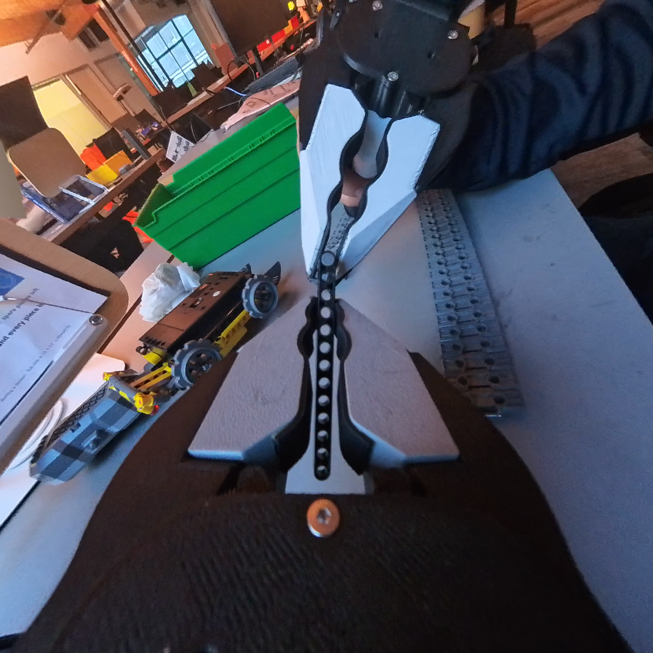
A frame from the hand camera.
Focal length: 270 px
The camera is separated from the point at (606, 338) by 15.2 cm.
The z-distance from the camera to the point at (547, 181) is 24.4 cm.
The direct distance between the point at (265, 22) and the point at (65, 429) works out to 147.6 cm.
